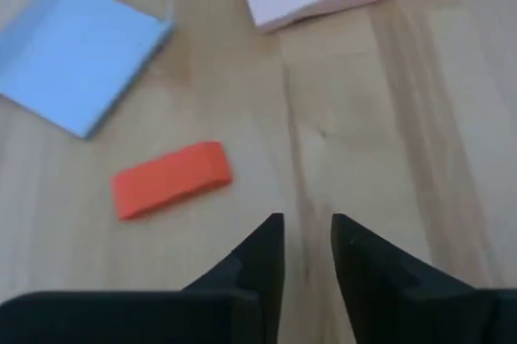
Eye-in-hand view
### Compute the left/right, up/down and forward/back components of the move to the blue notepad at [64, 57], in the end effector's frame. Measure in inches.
left: 4.9, up: 2.3 and forward: 3.1

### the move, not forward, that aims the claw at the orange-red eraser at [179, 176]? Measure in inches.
left: 2.1 and up: 0.4

